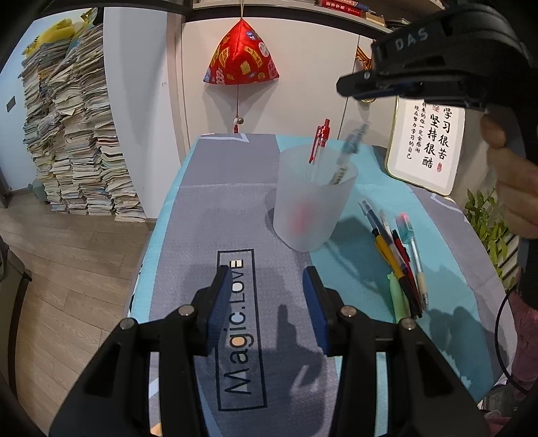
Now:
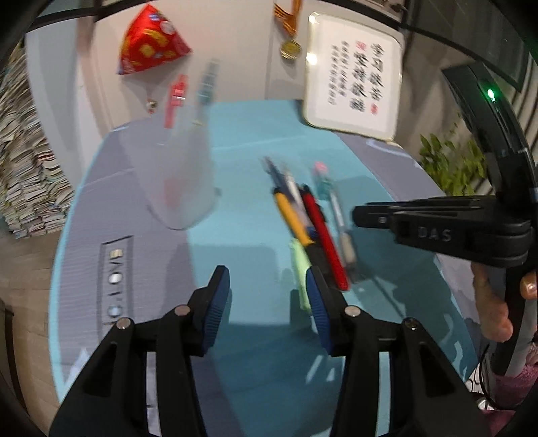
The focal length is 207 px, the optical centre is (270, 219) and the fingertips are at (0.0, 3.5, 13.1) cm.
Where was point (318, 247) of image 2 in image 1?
[406, 280]
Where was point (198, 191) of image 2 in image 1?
[328, 222]
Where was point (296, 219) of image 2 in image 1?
[393, 257]
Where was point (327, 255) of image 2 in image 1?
[411, 288]
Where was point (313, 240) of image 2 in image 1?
[404, 275]
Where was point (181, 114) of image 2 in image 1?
[322, 153]
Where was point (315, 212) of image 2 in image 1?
[404, 253]
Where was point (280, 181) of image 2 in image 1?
[378, 224]
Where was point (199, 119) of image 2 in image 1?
[345, 164]
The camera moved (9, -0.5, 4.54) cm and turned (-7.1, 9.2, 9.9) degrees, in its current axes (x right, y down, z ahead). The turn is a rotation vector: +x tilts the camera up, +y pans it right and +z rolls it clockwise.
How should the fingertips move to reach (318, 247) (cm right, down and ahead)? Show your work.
Same point in image 1: (406, 280)
Lens distortion: too large to triangulate
Estimated depth ≈ 17.4 cm
Right of the camera ≈ 4.2 cm
Down from the camera ≈ 2.4 cm
Offset = (right, down, depth) - fingertips = (4.2, 2.4, 17.4) - (0.0, 3.5, 13.1) = (4.2, -1.1, 4.3) cm
Between the fingers? no
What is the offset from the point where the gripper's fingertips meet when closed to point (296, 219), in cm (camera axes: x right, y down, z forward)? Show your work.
Same point in image 1: (393, 257)
Lens distortion: too large to triangulate
Estimated depth ≈ 18.8 cm
Right of the camera = (x - centre x) × depth / focal length = (296 - 270) × 18.8 / 207 = 2.4 cm
Down from the camera = (y - centre y) × depth / focal length = (219 - 219) × 18.8 / 207 = 0.0 cm
Offset = (right, down, depth) - fingertips = (2.4, 0.0, 18.8) - (0.0, 3.5, 13.1) = (2.4, -3.5, 5.7) cm
Between the fingers? no
